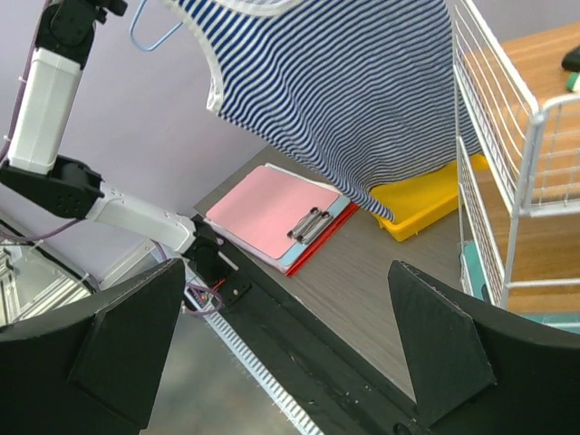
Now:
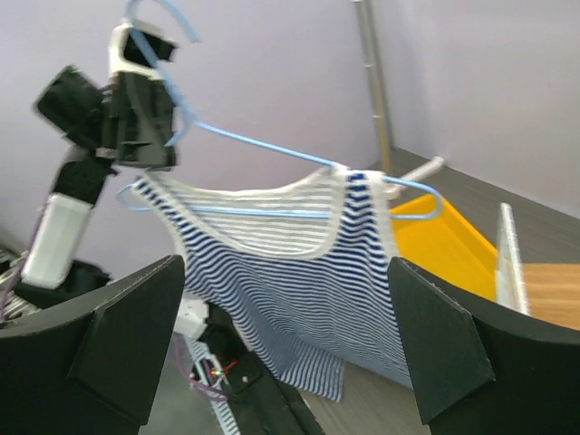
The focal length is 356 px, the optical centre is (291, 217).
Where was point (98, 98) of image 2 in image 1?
out of view
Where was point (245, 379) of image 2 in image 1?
[235, 292]
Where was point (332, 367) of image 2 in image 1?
hidden
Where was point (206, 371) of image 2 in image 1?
[195, 295]
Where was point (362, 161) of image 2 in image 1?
hidden
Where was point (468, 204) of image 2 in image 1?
hidden
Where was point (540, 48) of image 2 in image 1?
out of view
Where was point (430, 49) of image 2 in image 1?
out of view
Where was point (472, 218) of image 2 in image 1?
hidden
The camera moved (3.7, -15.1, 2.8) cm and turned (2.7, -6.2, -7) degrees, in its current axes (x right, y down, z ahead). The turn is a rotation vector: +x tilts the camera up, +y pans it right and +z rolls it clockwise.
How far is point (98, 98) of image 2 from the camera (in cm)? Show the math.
Same point in image 1: out of view, so can't triangulate
Estimated depth: about 43.4 cm
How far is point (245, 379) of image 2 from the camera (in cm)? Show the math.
Same point in image 1: (235, 292)
Lens distortion: small
With the camera's turn undone = (235, 292) rotated by (-2.7, 6.2, 7) degrees = (264, 304)
Parallax in y = 304 - 379 = -75 px
Pixels from centre = 304 - 217 = 87 px
Depth = (focal length * move down - pixels from centre * move ahead) / parallax = (356 * (-15.1) - 87 * 2.8) / (-75) = (-5375.6 - 243.6) / (-75) = -5619.2 / (-75) = 74.9 cm
